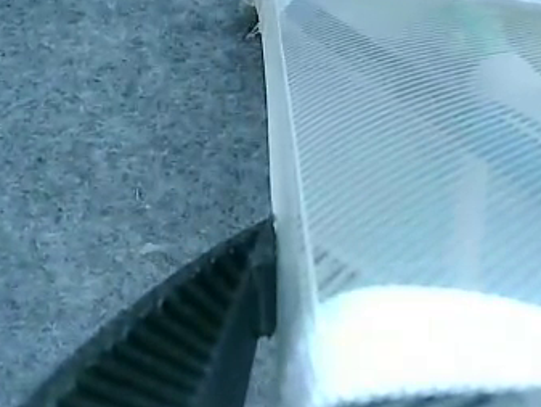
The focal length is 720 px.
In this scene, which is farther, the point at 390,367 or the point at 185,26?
the point at 185,26

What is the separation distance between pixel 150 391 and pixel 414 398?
0.110 ft

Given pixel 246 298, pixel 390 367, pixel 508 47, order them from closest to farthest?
pixel 390 367 → pixel 246 298 → pixel 508 47

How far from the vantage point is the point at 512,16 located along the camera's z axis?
0.27m

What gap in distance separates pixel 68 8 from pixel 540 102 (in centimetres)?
17.8

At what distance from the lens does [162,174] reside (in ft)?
0.92

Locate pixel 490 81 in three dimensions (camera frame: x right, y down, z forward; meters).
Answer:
(0.074, -0.041, 0.239)

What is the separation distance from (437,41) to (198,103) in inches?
3.66

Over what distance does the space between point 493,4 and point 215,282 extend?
7.90 inches

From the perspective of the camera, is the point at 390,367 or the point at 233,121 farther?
the point at 233,121

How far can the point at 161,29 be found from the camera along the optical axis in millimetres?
279

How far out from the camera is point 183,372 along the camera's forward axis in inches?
3.96

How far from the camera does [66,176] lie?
28.0 centimetres

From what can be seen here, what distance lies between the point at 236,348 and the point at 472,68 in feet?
0.54

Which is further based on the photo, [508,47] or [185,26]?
[185,26]

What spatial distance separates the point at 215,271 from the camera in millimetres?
124

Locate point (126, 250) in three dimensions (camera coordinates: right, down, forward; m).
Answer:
(-0.054, 0.017, 0.279)

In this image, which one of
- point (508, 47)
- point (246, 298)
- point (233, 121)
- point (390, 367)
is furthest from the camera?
point (233, 121)

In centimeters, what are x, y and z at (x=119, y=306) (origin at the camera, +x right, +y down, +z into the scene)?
(-5.6, 3.8, 27.9)

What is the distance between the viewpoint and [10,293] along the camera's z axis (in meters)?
0.28

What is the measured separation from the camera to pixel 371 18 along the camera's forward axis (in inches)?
10.03

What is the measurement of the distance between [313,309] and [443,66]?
0.505 ft

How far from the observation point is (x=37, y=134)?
0.28 meters
